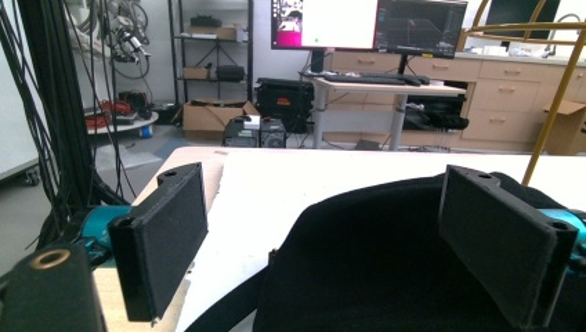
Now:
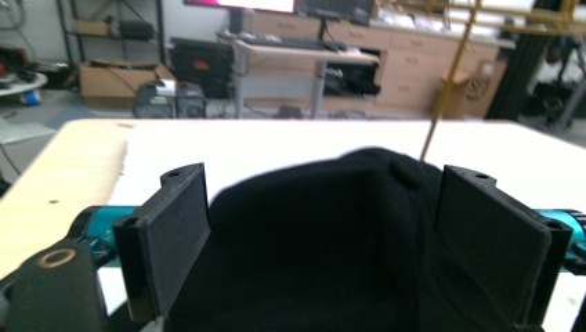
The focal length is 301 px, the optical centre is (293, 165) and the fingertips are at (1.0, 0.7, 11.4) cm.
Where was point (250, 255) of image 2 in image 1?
[337, 267]
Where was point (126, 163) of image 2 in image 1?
[221, 184]
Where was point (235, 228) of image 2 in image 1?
[323, 241]
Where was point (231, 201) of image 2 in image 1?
[318, 215]
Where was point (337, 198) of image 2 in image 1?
[426, 216]
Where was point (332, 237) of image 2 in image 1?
[420, 255]
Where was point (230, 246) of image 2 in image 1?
[317, 257]
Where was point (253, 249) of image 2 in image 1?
[339, 262]
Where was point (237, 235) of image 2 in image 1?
[324, 247]
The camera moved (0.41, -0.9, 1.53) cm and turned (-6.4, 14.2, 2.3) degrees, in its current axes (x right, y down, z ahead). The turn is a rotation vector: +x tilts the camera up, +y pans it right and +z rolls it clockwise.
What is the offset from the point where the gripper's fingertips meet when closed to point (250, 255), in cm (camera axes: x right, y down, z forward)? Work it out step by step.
In image 1: (337, 267)
Lens distortion: small
With the camera's turn undone = (337, 267) rotated by (6.4, -14.2, -2.3) degrees = (265, 230)
Parallax in y = 230 - 255 = -25 px
Pixels from centre = 230 - 165 = 65 px
Depth = (focal length × move down - pixels from centre × move ahead) / parallax = (301 × (-0.9) - 65 × 1.53) / (-25) = (-270.9 - 99.45) / (-25) = -370.35 / (-25) = 14.8 cm
Right of the camera = (x - centre x) × depth / focal length = (250 - 293) × 14.8 / 301 = -2.1 cm
Down from the camera = (y - centre y) × depth / focal length = (255 - 165) × 14.8 / 301 = 4.4 cm
From the fingertips = (right, down, depth) - fingertips = (-2.1, 4.4, 14.8) - (1.0, 0.7, 11.4) = (-3.1, 3.7, 3.4) cm
Between the fingers? no
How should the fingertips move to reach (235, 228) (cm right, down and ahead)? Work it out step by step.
In image 1: (323, 241)
Lens distortion: small
With the camera's turn undone = (323, 241) rotated by (6.4, -14.2, -2.3) degrees = (250, 206)
Parallax in y = 206 - 228 = -22 px
Pixels from centre = 206 - 165 = 41 px
Depth = (focal length × move down - pixels from centre × move ahead) / parallax = (301 × (-0.9) - 41 × 1.53) / (-22) = (-270.9 - 62.73) / (-22) = -333.63 / (-22) = 15.2 cm
Right of the camera = (x - centre x) × depth / focal length = (235 - 293) × 15.2 / 301 = -2.9 cm
Down from the camera = (y - centre y) × depth / focal length = (228 - 165) × 15.2 / 301 = 3.2 cm
From the fingertips = (right, down, depth) - fingertips = (-2.9, 3.2, 15.2) - (1.0, 0.7, 11.4) = (-3.9, 2.5, 3.8) cm
Between the fingers? no
